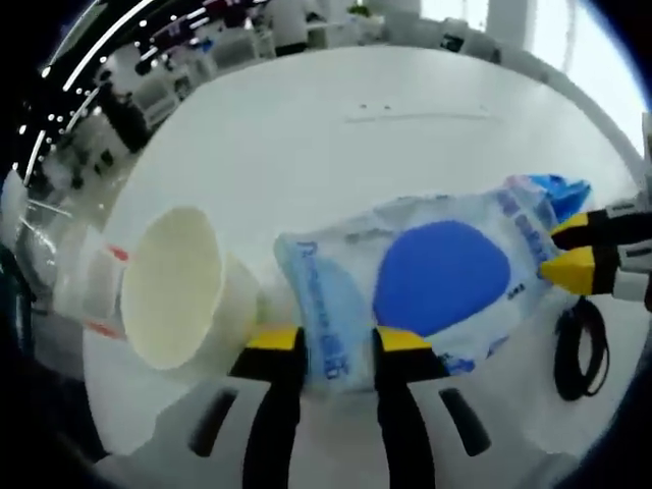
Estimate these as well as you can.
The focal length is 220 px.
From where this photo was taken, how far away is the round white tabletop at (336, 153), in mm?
215 millimeters
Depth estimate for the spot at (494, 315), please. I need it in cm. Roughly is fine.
12 centimeters
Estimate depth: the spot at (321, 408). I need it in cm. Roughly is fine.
10 centimeters
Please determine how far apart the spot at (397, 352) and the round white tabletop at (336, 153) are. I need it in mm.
196 millimeters
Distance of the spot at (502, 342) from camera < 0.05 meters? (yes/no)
no
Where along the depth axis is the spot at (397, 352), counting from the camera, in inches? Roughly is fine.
3 inches
